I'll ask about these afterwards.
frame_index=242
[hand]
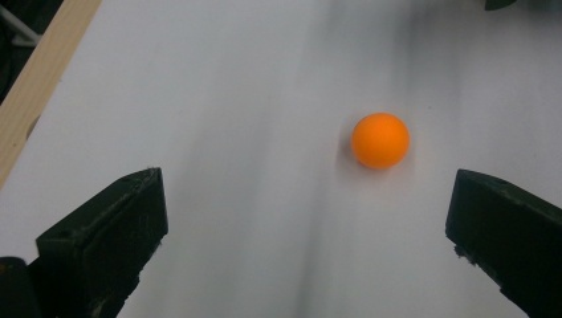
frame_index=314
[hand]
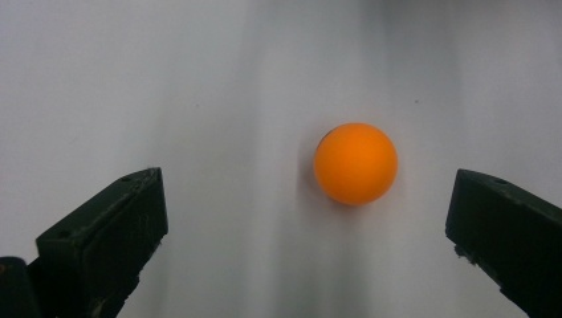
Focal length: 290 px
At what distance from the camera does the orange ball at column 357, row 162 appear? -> 12.6 cm from the camera.
